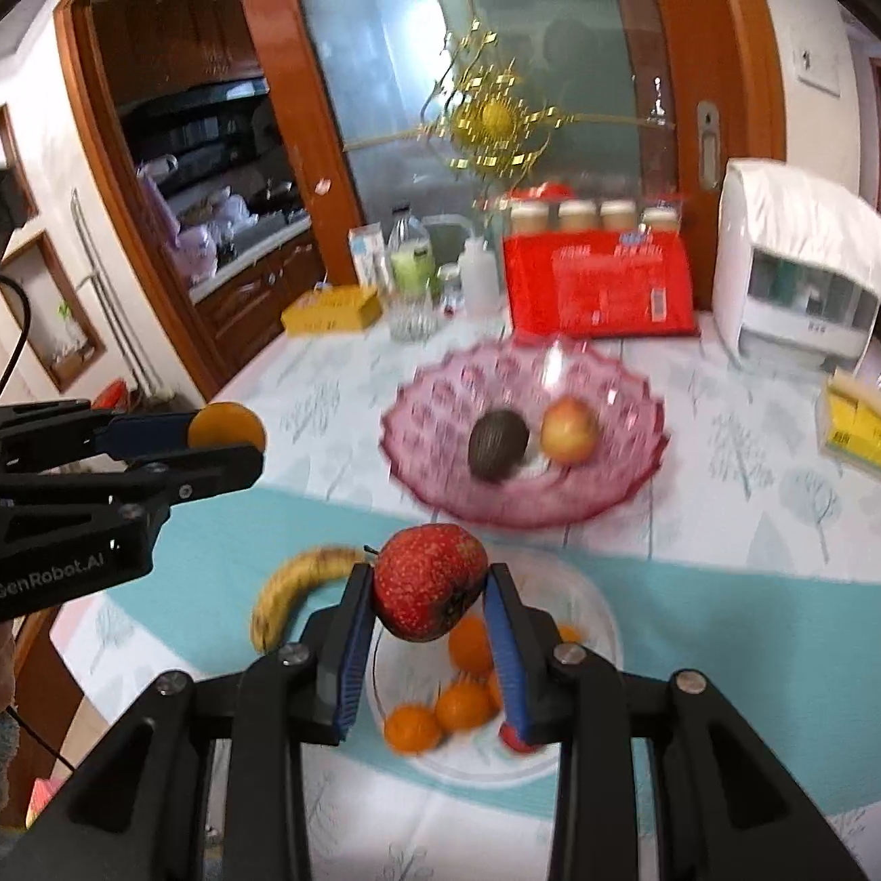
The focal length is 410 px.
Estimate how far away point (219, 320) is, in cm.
136.9
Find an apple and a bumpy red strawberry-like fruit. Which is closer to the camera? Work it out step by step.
Apple: at (568, 426), depth ~ 36.9 cm
Bumpy red strawberry-like fruit: at (429, 570), depth ~ 10.2 cm
Compare the depths: 10.2 < 36.9
Closer to the camera: bumpy red strawberry-like fruit
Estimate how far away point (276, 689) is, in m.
0.067
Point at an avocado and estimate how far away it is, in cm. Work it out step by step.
Location: (501, 432)
Opposite edges: (488, 481), (506, 410)
Size in the image = sqrt((506 - 488)**2 + (481 - 410)**2) = 73 px
Real size ~ 7.2 cm
Distance from the camera = focal length * real size / size in the image = 410 * 7.2 / 73 = 40.4 cm
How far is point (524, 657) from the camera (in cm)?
7.8
